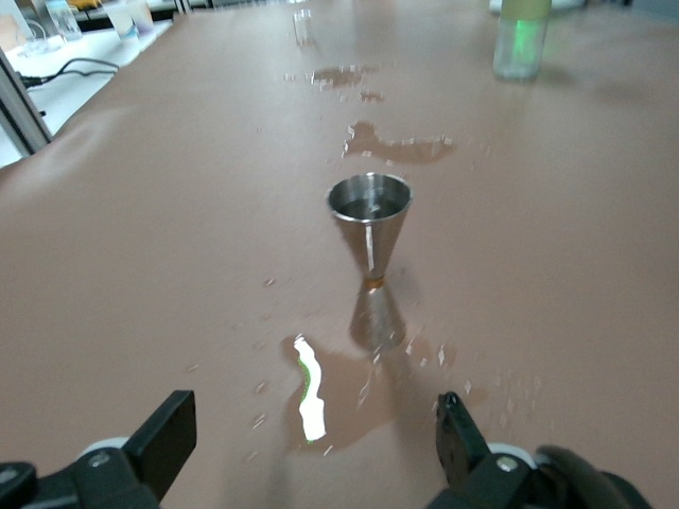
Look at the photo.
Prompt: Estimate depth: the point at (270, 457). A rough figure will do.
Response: About 0.24 meters.

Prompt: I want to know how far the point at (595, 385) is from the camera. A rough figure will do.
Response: About 0.26 meters.

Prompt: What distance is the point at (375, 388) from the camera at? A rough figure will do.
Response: About 0.27 meters.

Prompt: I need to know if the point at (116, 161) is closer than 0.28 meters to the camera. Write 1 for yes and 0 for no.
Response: 0

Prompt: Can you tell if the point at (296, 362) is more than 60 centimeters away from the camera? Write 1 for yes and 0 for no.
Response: 0

